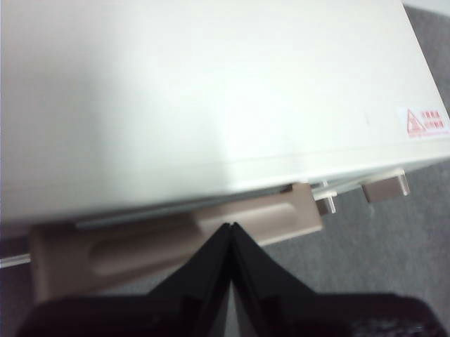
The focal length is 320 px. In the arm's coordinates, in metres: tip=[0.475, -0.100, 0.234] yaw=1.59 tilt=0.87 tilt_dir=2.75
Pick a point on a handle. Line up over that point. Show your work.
Handle: at (183, 235)
Going straight down, the gripper lands at: (135, 284)
Offset right in the image ≈ -0.013 m (measured in the arm's xy plane; from this camera angle, the point appears right of the landing spot)
Offset up in the image ≈ 0.007 m
Image right, in the arm's axes = (cos(yaw), sin(yaw)) = (cos(1.59), sin(1.59)) = (-0.019, 1.000)
Image up, in the arm's axes = (-sin(yaw), cos(yaw)) = (-1.000, -0.019)
Move = offset right × image right + offset up × image up = -0.013 × (-0.019, 1.000) + 0.007 × (-1.000, -0.019) = (-0.007, -0.013) m
Goal = tip + move = (0.475, -0.100) + (-0.007, -0.013) = (0.468, -0.113) m
Distance to move = √((-0.007)² + (-0.013)²) = 0.015 m
Lined up before moving (within 0.02 m)? 0.015 < 0.02, so yes
